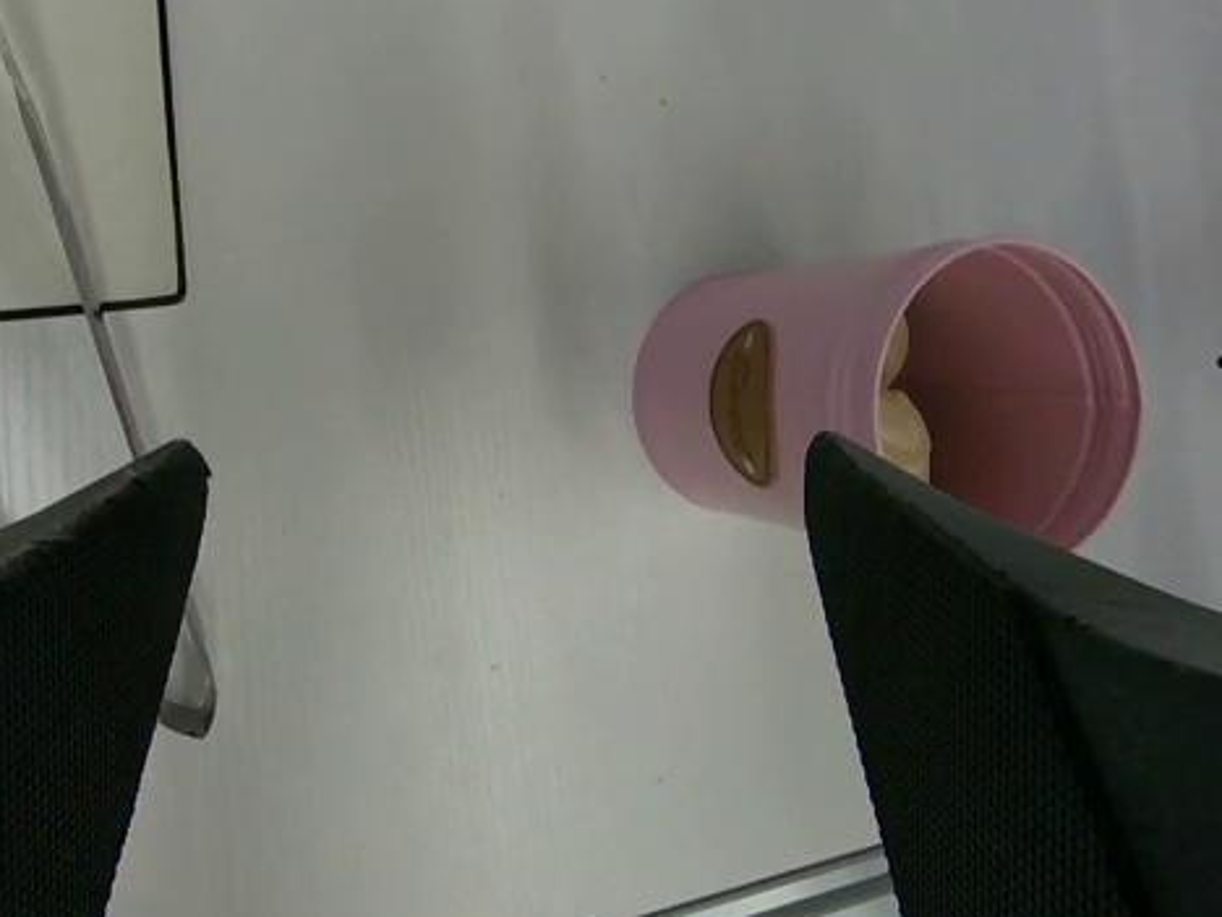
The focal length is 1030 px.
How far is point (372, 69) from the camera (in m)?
0.403
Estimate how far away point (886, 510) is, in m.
0.117
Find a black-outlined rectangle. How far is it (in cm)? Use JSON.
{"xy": [163, 24], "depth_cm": 37.5}
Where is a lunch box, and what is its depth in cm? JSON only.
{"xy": [831, 406], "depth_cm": 30.9}
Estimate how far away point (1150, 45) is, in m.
0.548
